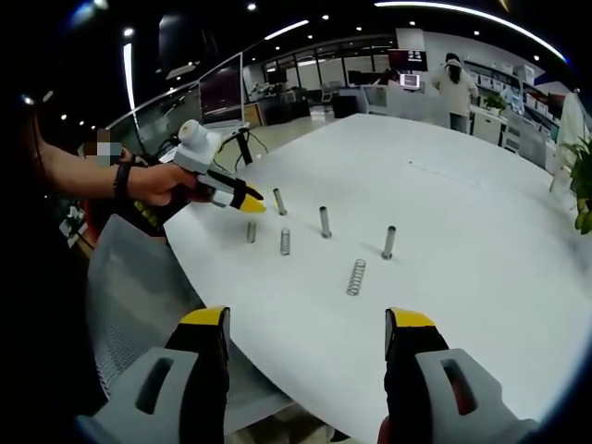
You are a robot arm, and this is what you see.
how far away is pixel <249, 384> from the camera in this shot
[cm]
about 17.1 cm
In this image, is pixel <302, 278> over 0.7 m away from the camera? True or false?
false
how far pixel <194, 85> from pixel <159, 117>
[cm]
about 142.6 cm
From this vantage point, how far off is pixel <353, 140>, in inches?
about 26.4 in
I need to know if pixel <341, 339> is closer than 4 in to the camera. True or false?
false
